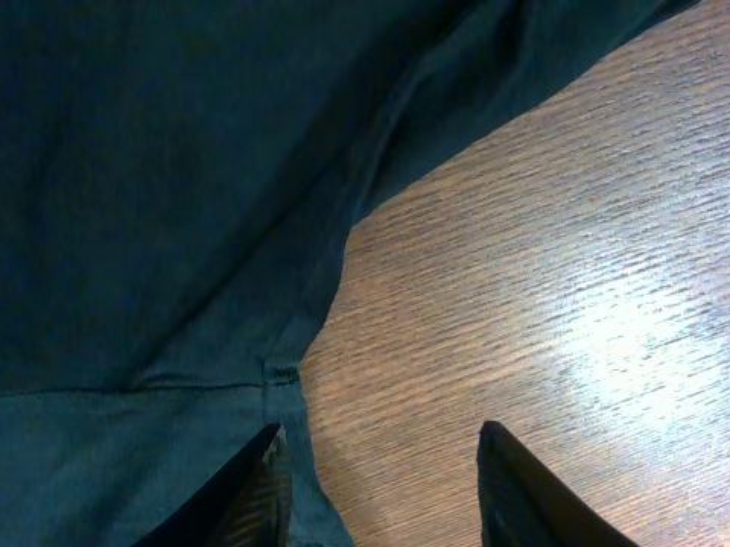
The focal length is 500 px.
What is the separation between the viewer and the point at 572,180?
12.7 cm

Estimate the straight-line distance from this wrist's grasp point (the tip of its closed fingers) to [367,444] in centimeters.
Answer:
5.0

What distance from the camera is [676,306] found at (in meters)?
0.140

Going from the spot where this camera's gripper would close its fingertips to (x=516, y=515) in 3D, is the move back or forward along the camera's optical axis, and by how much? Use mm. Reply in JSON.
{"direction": "back", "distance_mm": 27}

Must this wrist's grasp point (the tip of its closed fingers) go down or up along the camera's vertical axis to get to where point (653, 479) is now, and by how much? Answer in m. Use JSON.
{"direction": "down", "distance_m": 0.034}

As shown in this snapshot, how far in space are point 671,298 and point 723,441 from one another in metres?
0.058

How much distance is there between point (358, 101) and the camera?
4.56 inches

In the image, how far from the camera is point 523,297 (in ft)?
0.442

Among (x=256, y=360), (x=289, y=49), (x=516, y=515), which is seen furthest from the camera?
(x=256, y=360)

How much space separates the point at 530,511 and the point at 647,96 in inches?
4.33

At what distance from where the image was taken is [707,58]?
0.398ft

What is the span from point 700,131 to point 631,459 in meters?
0.102

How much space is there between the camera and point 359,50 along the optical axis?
0.113m

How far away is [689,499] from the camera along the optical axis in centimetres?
16.1

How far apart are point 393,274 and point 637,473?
0.108 meters

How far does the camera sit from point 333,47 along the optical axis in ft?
0.368

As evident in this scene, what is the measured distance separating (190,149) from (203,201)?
0.012m

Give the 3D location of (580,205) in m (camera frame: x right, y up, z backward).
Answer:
(0.058, 0.018, -0.129)

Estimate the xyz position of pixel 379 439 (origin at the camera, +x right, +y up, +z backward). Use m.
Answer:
(0.004, -0.048, -0.143)

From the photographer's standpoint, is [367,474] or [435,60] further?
[367,474]

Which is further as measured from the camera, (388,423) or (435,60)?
(388,423)

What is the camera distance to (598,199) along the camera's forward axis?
0.129 metres

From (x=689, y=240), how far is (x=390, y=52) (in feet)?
0.322

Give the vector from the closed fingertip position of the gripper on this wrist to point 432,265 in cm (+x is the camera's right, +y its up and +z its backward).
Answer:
(1.4, 3.6, -3.5)

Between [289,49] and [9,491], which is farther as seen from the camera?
[9,491]

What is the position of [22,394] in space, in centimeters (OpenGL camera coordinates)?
(-8.7, -3.1, -12.9)

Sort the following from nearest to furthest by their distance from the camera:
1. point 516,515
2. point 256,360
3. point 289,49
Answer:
point 516,515, point 289,49, point 256,360
